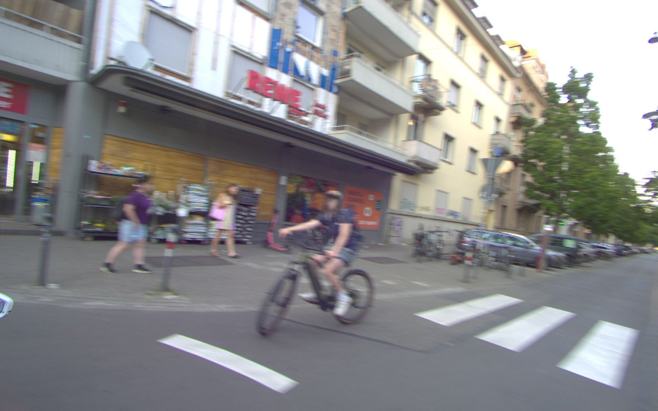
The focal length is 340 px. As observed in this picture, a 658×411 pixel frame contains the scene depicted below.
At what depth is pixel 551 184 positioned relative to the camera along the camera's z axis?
2181 centimetres

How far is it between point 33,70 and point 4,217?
11.0 feet

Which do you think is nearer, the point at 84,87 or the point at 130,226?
the point at 130,226

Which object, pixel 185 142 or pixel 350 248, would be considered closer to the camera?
pixel 350 248

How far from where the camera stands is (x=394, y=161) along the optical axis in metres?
13.8

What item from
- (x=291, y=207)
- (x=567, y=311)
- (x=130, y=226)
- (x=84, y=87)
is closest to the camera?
(x=130, y=226)

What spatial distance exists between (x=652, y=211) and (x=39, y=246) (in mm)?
71867

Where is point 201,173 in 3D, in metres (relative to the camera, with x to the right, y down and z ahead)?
(-3.83, -1.18, 10.03)

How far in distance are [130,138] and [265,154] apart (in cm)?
412

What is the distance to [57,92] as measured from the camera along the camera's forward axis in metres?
8.27

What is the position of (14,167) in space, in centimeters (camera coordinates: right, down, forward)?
(-938, -133, 1002)

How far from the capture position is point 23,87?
789 centimetres

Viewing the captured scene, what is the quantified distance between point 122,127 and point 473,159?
22.3 metres

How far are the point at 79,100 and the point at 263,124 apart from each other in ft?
13.8

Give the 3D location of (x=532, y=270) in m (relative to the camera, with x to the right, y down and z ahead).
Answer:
(8.90, 2.38, 14.88)

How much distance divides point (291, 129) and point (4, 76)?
21.9ft

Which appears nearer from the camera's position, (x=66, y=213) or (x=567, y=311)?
(x=567, y=311)

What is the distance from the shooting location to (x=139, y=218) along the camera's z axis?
552cm

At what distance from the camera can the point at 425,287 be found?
7815 millimetres

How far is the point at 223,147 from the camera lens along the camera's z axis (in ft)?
34.2

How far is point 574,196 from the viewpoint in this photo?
847 inches

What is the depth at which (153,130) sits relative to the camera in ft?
29.4

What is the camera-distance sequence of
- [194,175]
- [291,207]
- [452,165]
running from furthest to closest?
[452,165] > [291,207] > [194,175]
